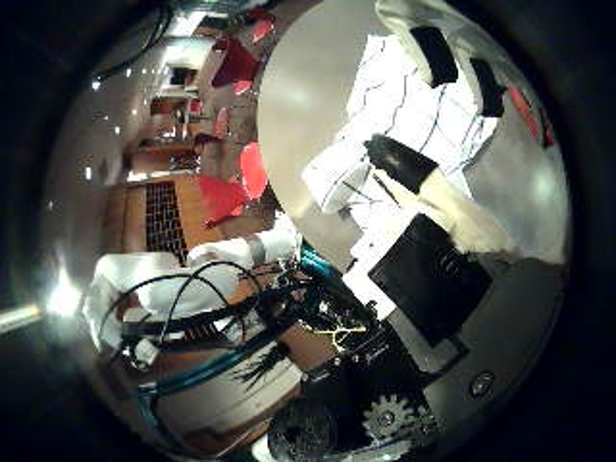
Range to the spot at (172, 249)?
229.1 cm
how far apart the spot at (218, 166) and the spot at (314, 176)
324.2 cm
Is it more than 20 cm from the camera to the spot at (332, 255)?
Yes
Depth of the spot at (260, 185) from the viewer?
101.3 cm
